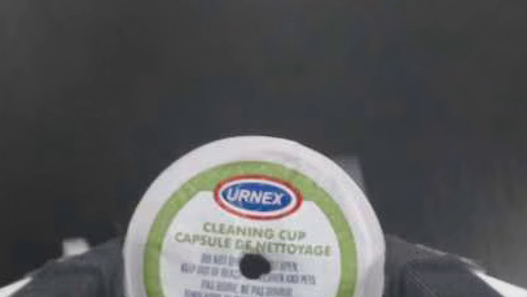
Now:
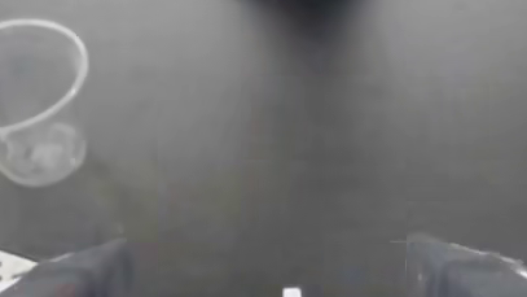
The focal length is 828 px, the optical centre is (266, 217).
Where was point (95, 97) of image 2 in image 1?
out of view
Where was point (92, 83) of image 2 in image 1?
out of view
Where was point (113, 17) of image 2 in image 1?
out of view
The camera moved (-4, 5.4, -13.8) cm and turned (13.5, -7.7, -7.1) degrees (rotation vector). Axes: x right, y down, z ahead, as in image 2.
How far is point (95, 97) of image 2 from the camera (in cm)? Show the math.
In image 1: out of view, so can't triangulate
Estimated depth ≈ 54.9 cm
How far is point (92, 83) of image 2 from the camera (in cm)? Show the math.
In image 1: out of view, so can't triangulate
Estimated depth ≈ 55.6 cm
